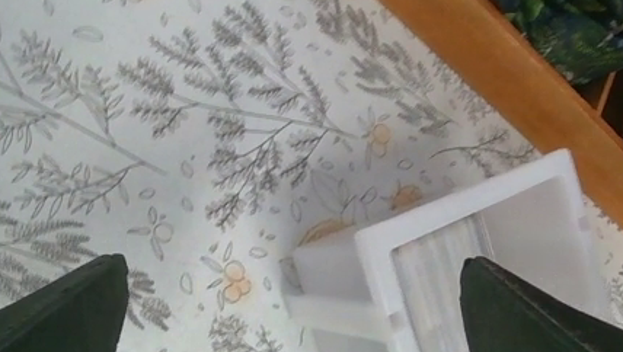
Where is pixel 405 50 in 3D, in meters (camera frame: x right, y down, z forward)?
(0.051, -0.068, 0.342)

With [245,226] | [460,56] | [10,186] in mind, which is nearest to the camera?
[10,186]

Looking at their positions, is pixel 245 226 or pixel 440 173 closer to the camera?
pixel 245 226

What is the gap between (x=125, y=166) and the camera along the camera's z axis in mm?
260

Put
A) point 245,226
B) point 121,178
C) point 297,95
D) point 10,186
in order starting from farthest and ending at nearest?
point 297,95, point 245,226, point 121,178, point 10,186

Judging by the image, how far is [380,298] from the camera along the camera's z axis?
0.732 feet

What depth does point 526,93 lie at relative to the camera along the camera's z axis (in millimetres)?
344

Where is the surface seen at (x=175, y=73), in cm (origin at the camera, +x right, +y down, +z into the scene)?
(-6.0, -4.5, 27.5)

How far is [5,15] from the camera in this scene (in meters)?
0.24

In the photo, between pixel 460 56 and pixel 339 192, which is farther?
pixel 460 56

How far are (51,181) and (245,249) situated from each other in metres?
0.09

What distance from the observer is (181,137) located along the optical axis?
10.75 inches

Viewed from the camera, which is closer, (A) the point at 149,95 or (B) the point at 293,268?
(A) the point at 149,95

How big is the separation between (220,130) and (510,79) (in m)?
0.16

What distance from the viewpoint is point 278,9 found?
305 millimetres

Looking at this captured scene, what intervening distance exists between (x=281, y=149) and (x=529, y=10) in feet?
0.49

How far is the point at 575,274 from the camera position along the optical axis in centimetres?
28.4

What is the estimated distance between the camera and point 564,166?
27.7cm

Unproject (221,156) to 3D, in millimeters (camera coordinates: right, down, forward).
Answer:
(-40, -9, 282)

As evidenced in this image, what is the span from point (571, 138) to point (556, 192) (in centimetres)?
9.6

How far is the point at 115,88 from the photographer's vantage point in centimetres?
26.1

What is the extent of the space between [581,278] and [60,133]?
233 mm

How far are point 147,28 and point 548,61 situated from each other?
0.20 metres
